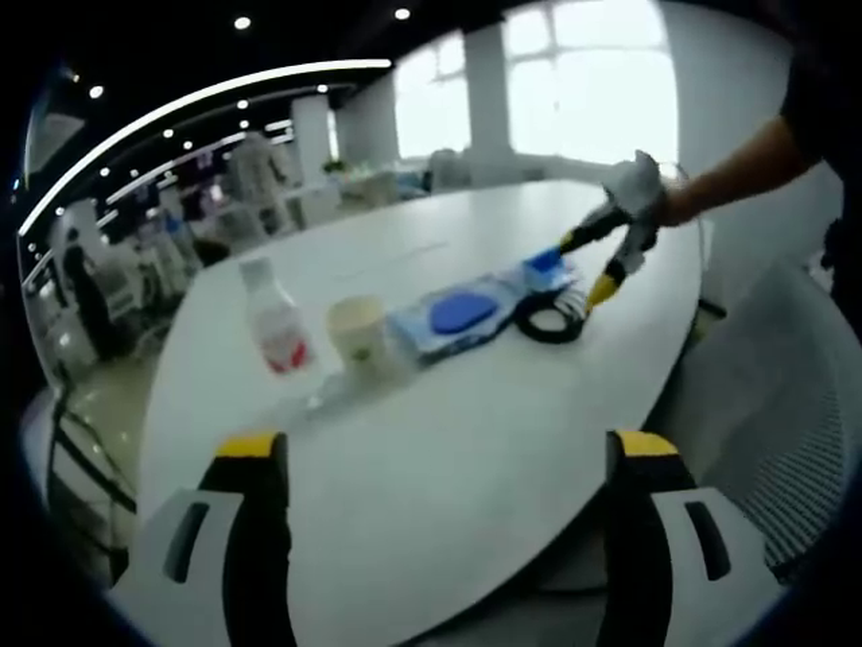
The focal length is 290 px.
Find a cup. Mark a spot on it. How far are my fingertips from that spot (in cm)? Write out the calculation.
Where the fingertips would meet: at (436, 427), depth ≈ 12.4 cm
Cup: at (354, 320), depth ≈ 30.3 cm
Ahead = object depth − fingertip depth = 30.3 − 12.4 = 17.9 cm
Right of the fingertips ≈ -9.3 cm
Down from the fingertips ≈ -4.7 cm
Distance = √(ahead² + right² + down²) = √(17.9² + (-9.3)² + (-4.7)²) = 20.7 cm
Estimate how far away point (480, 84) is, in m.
2.421
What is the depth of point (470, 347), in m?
0.365
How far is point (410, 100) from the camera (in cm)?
341.4
